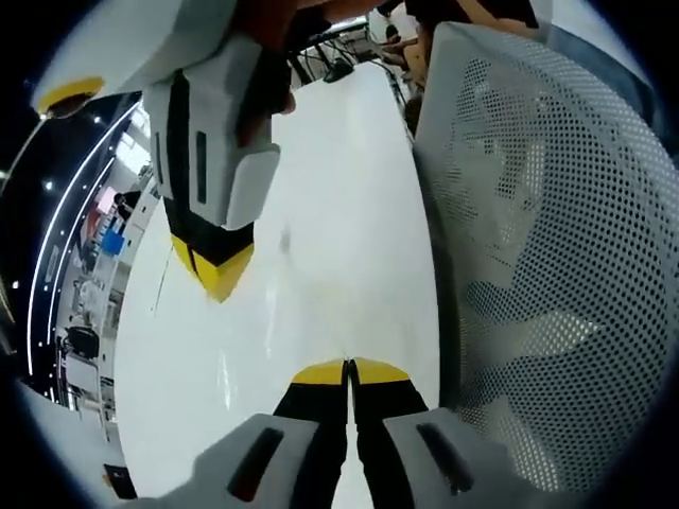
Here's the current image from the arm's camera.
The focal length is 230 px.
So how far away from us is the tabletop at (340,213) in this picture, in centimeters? 26.1cm
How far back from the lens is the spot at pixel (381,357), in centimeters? 17.3cm
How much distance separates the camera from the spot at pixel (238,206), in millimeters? 72mm
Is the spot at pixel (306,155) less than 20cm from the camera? No
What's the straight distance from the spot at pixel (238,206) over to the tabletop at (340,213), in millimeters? 194mm
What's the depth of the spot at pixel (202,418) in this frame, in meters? 0.216m
